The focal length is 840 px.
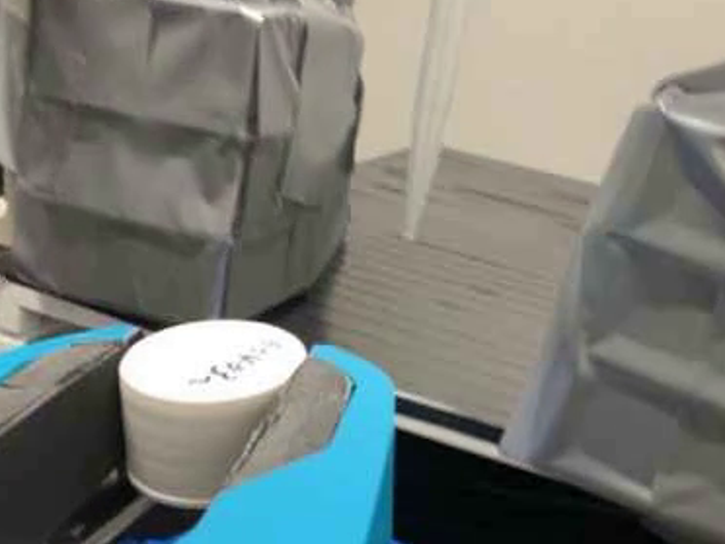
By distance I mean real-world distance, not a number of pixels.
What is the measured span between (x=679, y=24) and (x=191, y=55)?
55.2 centimetres

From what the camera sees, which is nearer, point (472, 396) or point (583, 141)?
point (472, 396)

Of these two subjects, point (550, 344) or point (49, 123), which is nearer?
point (550, 344)

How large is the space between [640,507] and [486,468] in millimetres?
75

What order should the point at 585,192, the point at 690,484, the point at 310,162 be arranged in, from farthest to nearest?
the point at 585,192 → the point at 310,162 → the point at 690,484

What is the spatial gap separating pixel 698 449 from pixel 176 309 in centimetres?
18.5

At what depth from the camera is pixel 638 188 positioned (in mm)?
217

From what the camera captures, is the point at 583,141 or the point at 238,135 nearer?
the point at 238,135

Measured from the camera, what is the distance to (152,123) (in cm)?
30.1

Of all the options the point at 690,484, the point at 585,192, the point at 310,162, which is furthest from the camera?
the point at 585,192

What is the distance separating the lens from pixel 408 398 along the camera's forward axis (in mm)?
297

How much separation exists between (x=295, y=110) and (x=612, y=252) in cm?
13.9

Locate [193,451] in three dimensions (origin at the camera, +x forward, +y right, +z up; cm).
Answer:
(11.6, -2.2, -2.4)

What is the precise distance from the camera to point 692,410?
22.7cm

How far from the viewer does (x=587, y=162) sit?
30.45 inches

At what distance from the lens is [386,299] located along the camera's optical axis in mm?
387

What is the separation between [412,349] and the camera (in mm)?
337

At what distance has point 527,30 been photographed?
771 millimetres

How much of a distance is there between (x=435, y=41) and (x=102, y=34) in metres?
0.13

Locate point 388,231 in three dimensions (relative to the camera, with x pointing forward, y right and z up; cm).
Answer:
(49.5, 1.5, 2.4)

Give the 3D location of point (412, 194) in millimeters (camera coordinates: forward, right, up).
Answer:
(240, 14, 22)

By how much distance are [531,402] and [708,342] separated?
2.17 inches

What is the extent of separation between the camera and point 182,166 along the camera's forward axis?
30.0 cm
